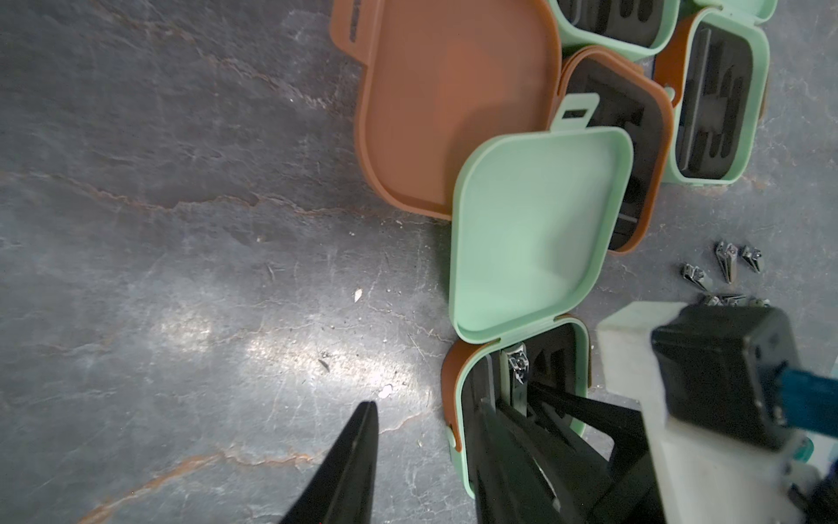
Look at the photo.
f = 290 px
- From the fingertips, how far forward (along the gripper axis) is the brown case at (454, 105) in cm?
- 8.2 cm
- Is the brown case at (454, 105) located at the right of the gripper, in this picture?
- yes
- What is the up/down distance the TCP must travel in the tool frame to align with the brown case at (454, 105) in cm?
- up: 8.5 cm
